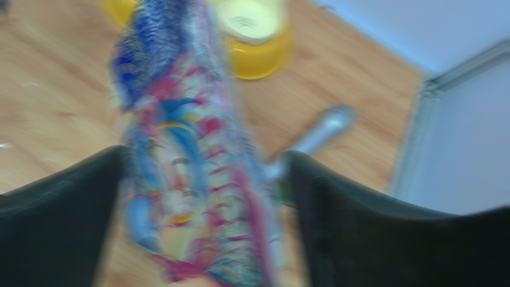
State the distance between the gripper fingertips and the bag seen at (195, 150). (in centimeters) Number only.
6.9
